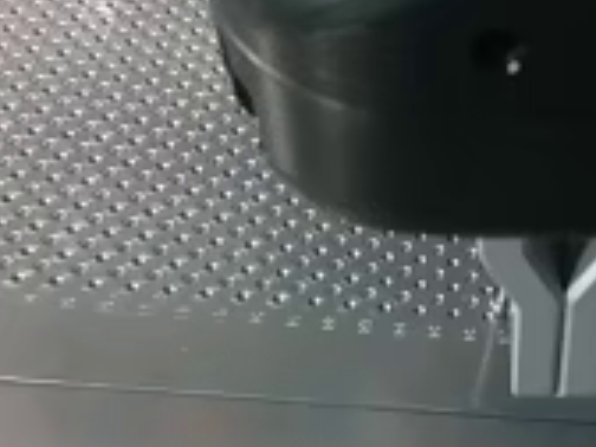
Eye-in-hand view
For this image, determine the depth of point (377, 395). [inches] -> Roughly 22.5 in
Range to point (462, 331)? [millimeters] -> Roughly 604 mm
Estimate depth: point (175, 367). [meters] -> Roughly 0.582 m
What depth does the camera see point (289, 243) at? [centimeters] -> Roughly 65.0 cm
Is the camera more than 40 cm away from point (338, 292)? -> Yep
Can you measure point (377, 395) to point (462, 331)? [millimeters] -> Roughly 68 mm
